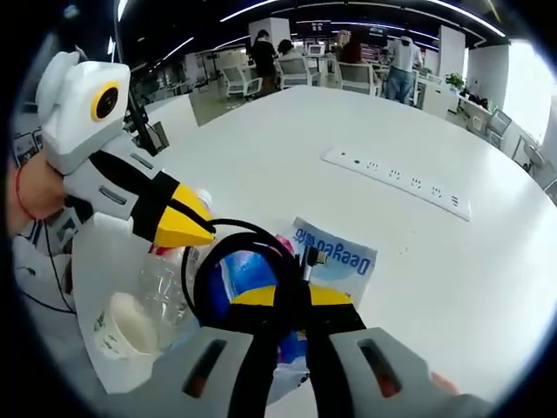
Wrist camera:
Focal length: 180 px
Prompt: Is the bottle near 165,292 or the power strip near 396,181 the nearer one?
A: the bottle
B: the power strip
Response: A

Prompt: Is distance camera to point 197,137 smaller than 8 inches?
A: Yes
B: No
Response: B

Prompt: Can you tell if point 275,223 is more than 6.3 inches away from the camera?
A: No
B: Yes
Response: B

Prompt: Distance between the bottle near 165,292 and the power strip near 396,181 please
A: 3 inches
B: 1 inch
C: 14 inches
D: 6 inches
Response: C

